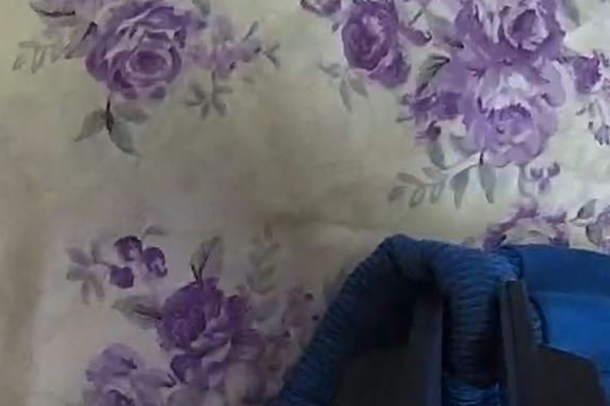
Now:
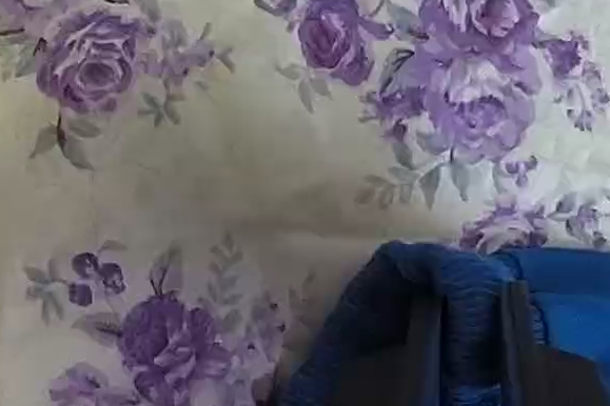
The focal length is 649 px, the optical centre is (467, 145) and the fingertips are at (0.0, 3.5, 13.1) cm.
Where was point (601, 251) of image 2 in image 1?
out of view
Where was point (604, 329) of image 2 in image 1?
[599, 329]
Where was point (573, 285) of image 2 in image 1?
[570, 284]
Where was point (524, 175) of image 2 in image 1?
[546, 181]
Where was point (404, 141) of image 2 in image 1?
[437, 142]
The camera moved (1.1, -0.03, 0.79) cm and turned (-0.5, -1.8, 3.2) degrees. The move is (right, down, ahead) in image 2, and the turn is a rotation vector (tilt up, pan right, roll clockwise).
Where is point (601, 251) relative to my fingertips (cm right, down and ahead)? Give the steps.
Same point in image 1: out of view, so can't triangulate
Depth ≈ 14.8 cm
Right of the camera = (x − centre x) × depth / focal length = (601 − 467) × 14.8 / 649 = 3.1 cm
Down from the camera = (y − centre y) × depth / focal length = (251 − 145) × 14.8 / 649 = 2.4 cm
Offset = (right, down, depth) − fingertips = (3.1, 2.4, 14.8) − (0.0, 3.5, 13.1) = (3.1, -1.1, 1.7) cm
If I closed now, would that point be between the fingertips? no
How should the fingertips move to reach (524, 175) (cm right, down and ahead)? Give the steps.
Same point in image 1: (546, 181)
Lens distortion: small
Corrected for the turn = (546, 181) rotated by (0.5, 1.8, -3.2) degrees = (568, 170)
Shift in x = 568 − 524 = 44 px
Pixels from centre = 568 − 467 = 101 px
Depth = (focal length × move right − pixels from centre × move ahead) / shift = (649 × 1.1 − 101 × 0.79) / 44 = (713.9 − 79.79) / 44 = 634.11 / 44 = 14.4 cm
Right of the camera = (x − centre x) × depth / focal length = (524 − 467) × 14.4 / 649 = 1.3 cm
Down from the camera = (y − centre y) × depth / focal length = (175 − 145) × 14.4 / 649 = 0.7 cm
Offset = (right, down, depth) − fingertips = (1.3, 0.7, 14.4) − (0.0, 3.5, 13.1) = (1.3, -2.8, 1.3) cm
If I closed now, would that point be between the fingertips? no
